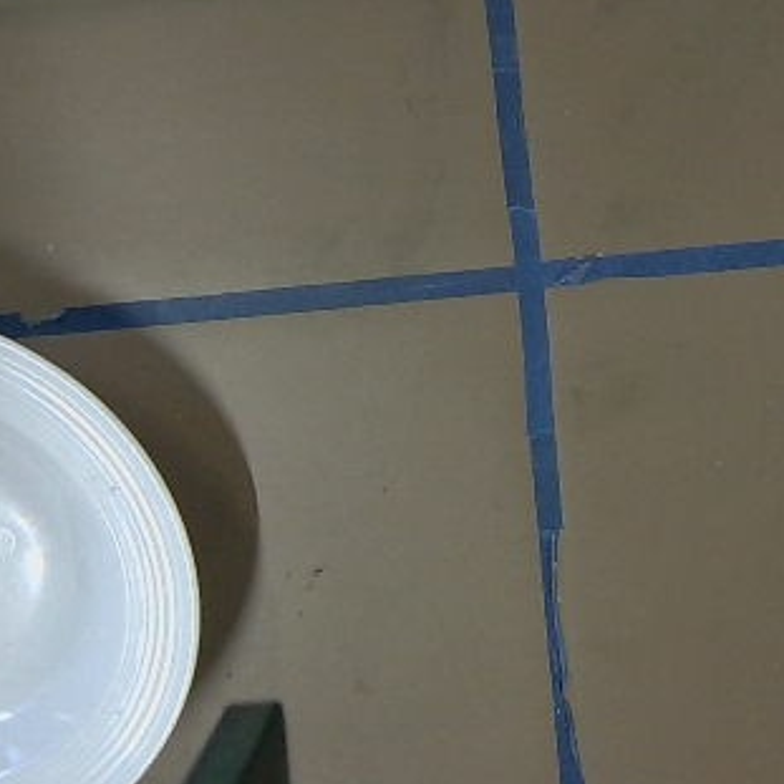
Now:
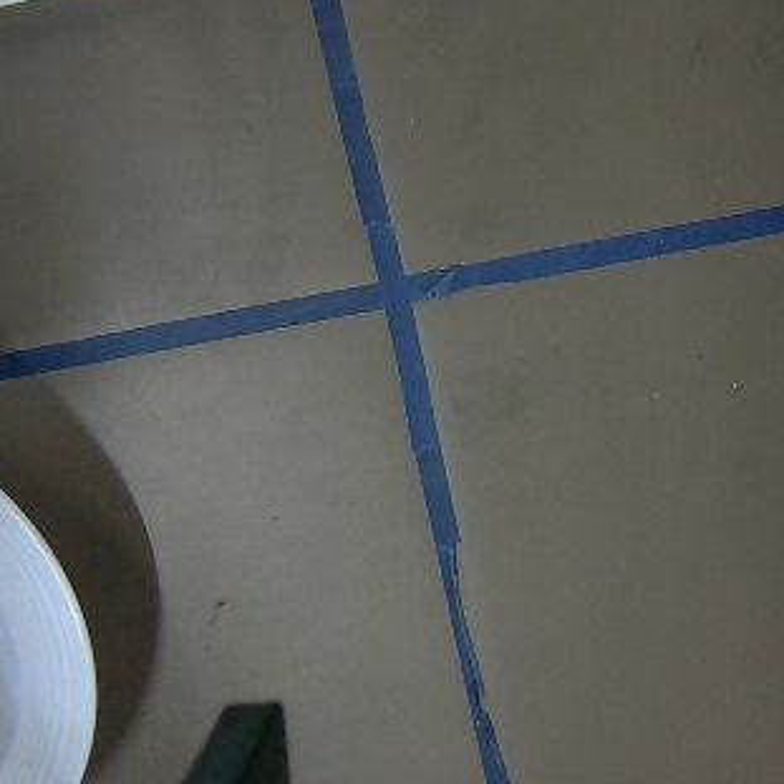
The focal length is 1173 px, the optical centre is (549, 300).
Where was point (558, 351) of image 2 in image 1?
[680, 349]
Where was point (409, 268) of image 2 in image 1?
[546, 254]
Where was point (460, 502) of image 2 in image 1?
[566, 489]
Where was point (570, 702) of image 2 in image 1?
[650, 697]
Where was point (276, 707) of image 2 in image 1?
on the gripper
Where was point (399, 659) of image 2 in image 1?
[487, 640]
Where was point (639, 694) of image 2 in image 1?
[718, 695]
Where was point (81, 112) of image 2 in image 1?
[247, 71]
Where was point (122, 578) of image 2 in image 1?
[224, 536]
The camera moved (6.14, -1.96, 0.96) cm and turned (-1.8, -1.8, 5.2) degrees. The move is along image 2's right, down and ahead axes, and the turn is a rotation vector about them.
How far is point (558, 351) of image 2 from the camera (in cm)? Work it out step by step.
Same point in image 1: (680, 349)
Lens distortion: small
With the camera's turn undone = (680, 349) rotated by (1.8, 1.8, -5.2) degrees = (720, 299)
Shift in x = 720 − 558 = 162 px
Pixels from centre = 720 − 549 = 171 px
Depth = (focal length × move right − pixels from centre × move ahead) ÷ shift = (1173 × 6.14 − 171 × 0.96) ÷ 162 = (7202.22 − 164.16) ÷ 162 = 7038.06 ÷ 162 = 43.4 cm
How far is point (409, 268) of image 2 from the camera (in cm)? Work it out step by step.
Same point in image 1: (546, 254)
Lens distortion: small
With the camera's turn undone = (546, 254) rotated by (1.8, 1.8, -5.2) degrees = (577, 216)
Shift in x = 577 − 409 = 168 px
Pixels from centre = 577 − 549 = 28 px
Depth = (focal length × move right − pixels from centre × move ahead) ÷ shift = (1173 × 6.14 − 28 × 0.96) ÷ 168 = (7202.22 − 26.88) ÷ 168 = 7175.34 ÷ 168 = 42.7 cm
